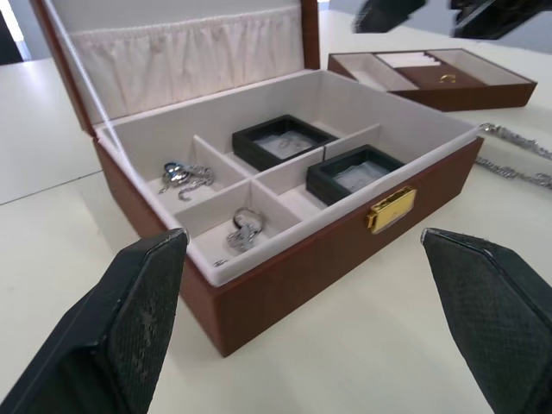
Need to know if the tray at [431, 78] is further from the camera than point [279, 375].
Yes
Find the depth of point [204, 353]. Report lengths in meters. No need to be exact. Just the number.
0.17
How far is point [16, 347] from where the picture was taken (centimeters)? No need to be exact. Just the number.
17
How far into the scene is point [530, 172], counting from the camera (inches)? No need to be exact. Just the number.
12
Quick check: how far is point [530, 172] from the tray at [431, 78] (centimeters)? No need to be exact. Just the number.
17
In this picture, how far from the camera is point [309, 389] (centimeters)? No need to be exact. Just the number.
16
